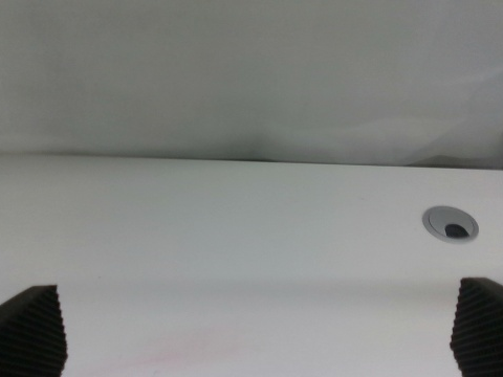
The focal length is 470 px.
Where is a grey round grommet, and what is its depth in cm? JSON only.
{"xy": [450, 224], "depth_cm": 50.8}
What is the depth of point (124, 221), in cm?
51.1
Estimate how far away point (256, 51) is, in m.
0.520
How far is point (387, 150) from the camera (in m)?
0.617
